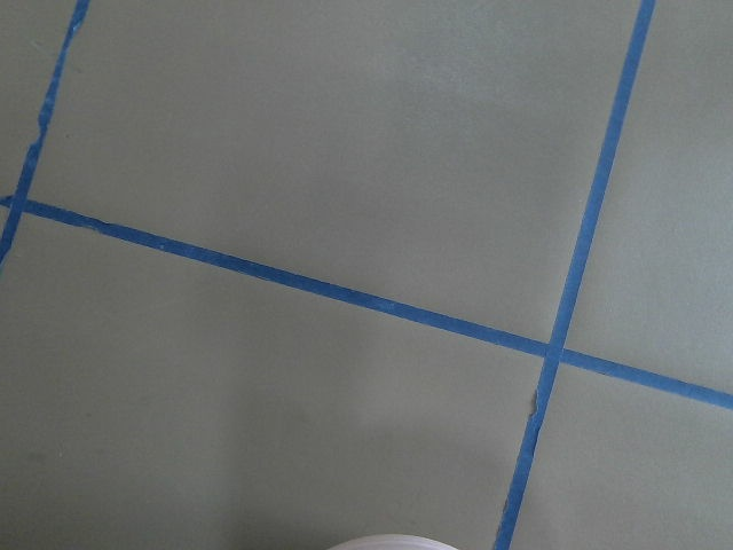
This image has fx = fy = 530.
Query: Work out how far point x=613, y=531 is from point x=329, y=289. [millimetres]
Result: 256
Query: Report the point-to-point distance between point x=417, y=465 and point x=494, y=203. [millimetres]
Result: 191
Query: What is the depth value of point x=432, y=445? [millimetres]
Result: 368
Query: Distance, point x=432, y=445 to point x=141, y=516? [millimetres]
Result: 211
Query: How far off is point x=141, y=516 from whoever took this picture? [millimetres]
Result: 373
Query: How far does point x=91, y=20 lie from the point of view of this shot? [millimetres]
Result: 394
